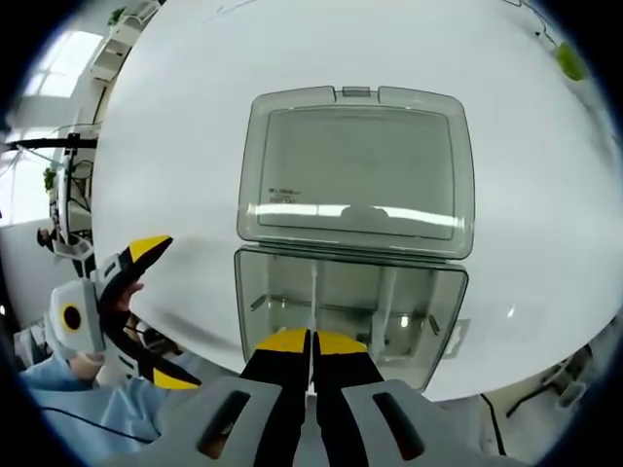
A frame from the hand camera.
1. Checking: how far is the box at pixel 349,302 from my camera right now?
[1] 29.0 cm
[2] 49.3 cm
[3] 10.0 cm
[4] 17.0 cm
4
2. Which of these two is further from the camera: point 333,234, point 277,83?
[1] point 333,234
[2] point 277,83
2
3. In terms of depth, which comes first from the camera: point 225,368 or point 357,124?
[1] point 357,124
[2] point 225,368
1
